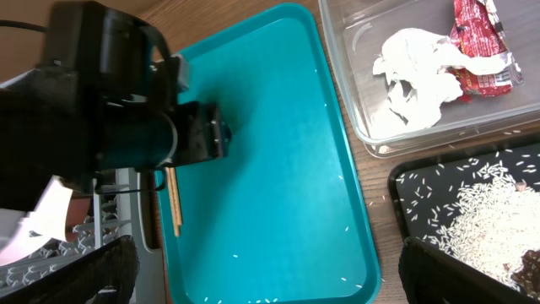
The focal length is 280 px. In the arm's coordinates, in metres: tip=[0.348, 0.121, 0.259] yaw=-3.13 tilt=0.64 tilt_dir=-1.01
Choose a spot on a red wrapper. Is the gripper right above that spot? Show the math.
Red wrapper: at (477, 34)
Where the gripper would land: (344, 200)
Offset right in the image: about 0.138 m
Offset up in the image: about 0.174 m
Image right, in the arm's axes = (cos(yaw), sin(yaw)) = (cos(-3.13), sin(-3.13)) = (-1.000, -0.012)
Image up, in the arm's axes = (-sin(yaw), cos(yaw)) = (0.012, -1.000)
Move = offset right * image right + offset up * image up = 0.138 * (-1.000, -0.012) + 0.174 * (0.012, -1.000) = (-0.136, -0.176) m
Target = tip + move = (0.348, 0.121) + (-0.136, -0.176) = (0.212, -0.055) m
Length of the move = sqrt((-0.136)^2 + (-0.176)^2) = 0.222 m
Lined up (within 0.02 m)? 0.222 >= 0.02, so no
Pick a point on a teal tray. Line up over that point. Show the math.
Teal tray: at (274, 243)
Where the gripper would land: (344, 200)
Offset right in the image: about -0.093 m
Offset up in the image: about -0.061 m
Image right, in the arm's axes = (cos(yaw), sin(yaw)) = (cos(-3.13), sin(-3.13)) = (-1.000, -0.012)
Image up, in the arm's axes = (-sin(yaw), cos(yaw)) = (0.012, -1.000)
Move = offset right * image right + offset up * image up = -0.093 * (-1.000, -0.012) + (-0.061) * (0.012, -1.000) = (0.092, 0.062) m
Target = tip + move = (0.348, 0.121) + (0.092, 0.062) = (0.440, 0.183) m
Length of the move = sqrt(0.092^2 + 0.062^2) = 0.111 m
Lined up to begin with (within 0.02 m)? 0.111 >= 0.02, so no
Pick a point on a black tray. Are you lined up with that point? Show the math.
Black tray: at (524, 144)
Where the gripper would land: (344, 200)
Offset right in the image: about 0.180 m
Offset up in the image: about 0.062 m
Image right, in the arm's axes = (cos(yaw), sin(yaw)) = (cos(-3.13), sin(-3.13)) = (-1.000, -0.012)
Image up, in the arm's axes = (-sin(yaw), cos(yaw)) = (0.012, -1.000)
Move = offset right * image right + offset up * image up = 0.180 * (-1.000, -0.012) + 0.062 * (0.012, -1.000) = (-0.179, -0.064) m
Target = tip + move = (0.348, 0.121) + (-0.179, -0.064) = (0.169, 0.057) m
Length of the move = sqrt((-0.179)^2 + (-0.064)^2) = 0.190 m
Lined up (within 0.02 m)? 0.190 >= 0.02, so no
